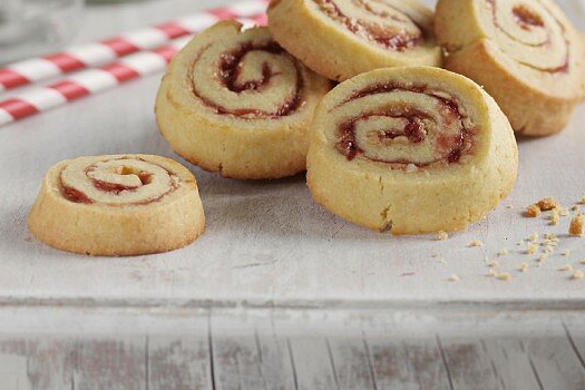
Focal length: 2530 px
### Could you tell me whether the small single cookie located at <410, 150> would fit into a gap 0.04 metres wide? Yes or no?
no

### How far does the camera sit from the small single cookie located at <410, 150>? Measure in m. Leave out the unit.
0.625

